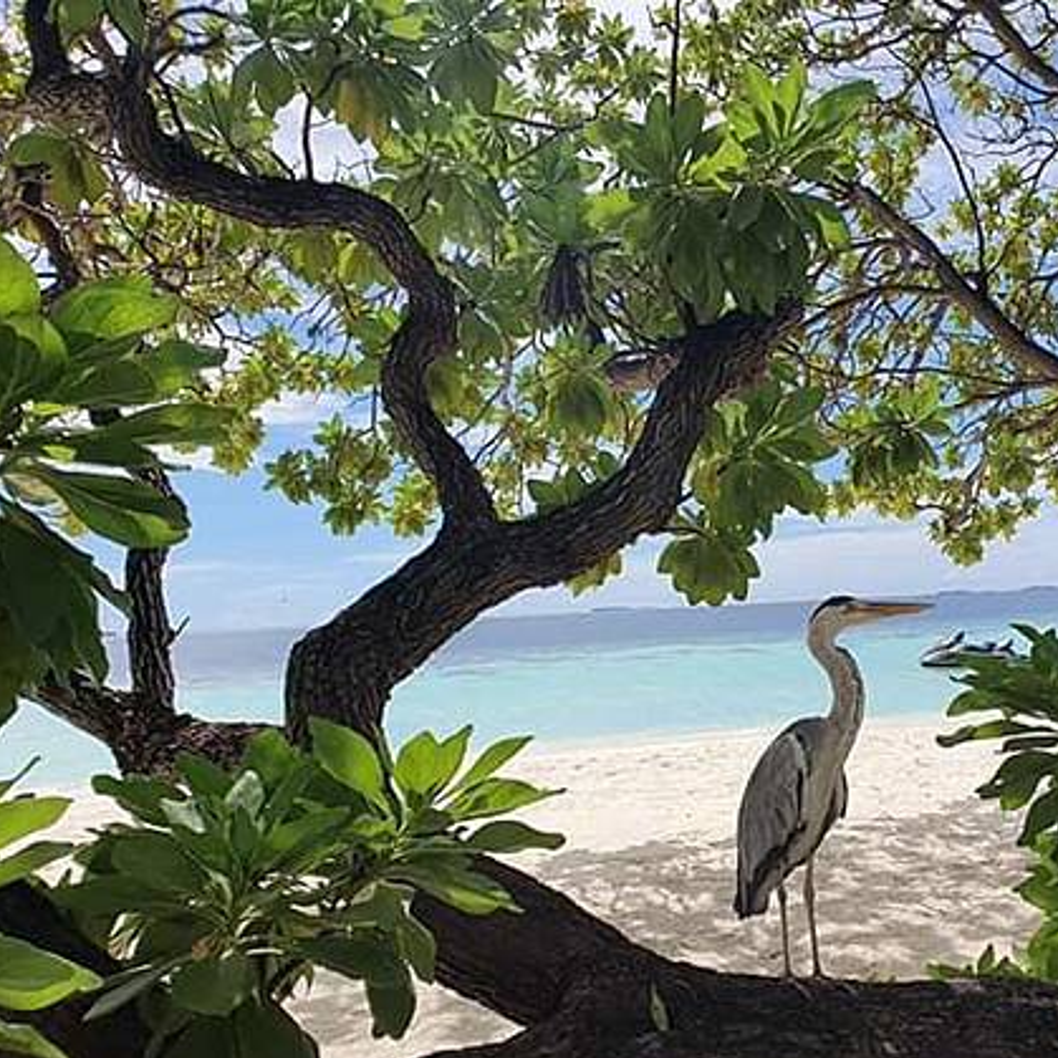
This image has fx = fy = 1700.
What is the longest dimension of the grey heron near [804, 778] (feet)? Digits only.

2.6

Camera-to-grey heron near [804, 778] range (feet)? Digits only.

11.8

